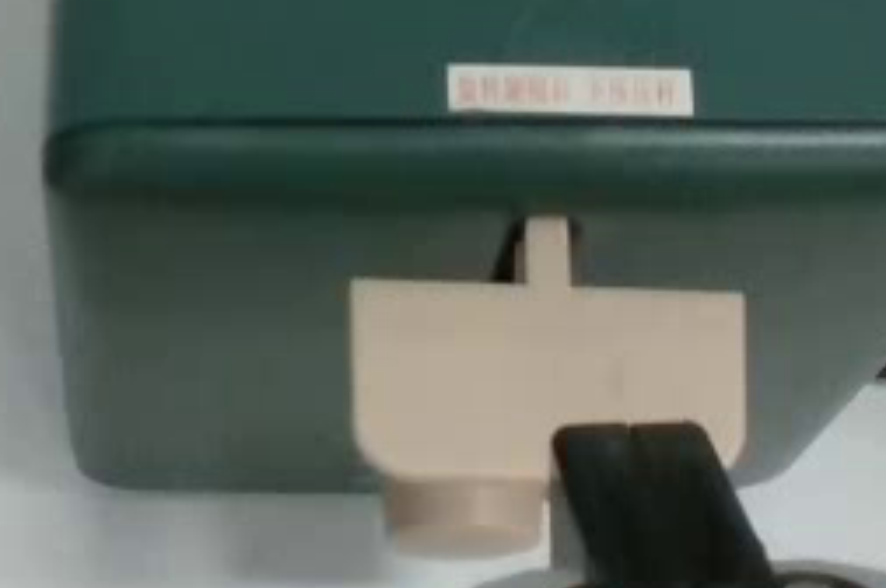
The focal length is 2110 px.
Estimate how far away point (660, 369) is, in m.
0.254
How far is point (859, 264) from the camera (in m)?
0.281
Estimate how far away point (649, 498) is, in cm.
18.1
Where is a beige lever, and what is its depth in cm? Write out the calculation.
Position in the image: (471, 372)
Endpoints: (358, 444), (744, 307)
Size in the image = √((744 - 358)² + (444 - 307)²) = 410 px
Real size ≈ 5.1 cm
Distance from the camera = focal length × real size / size in the image = 2110 × 5.1 / 410 = 26.2 cm
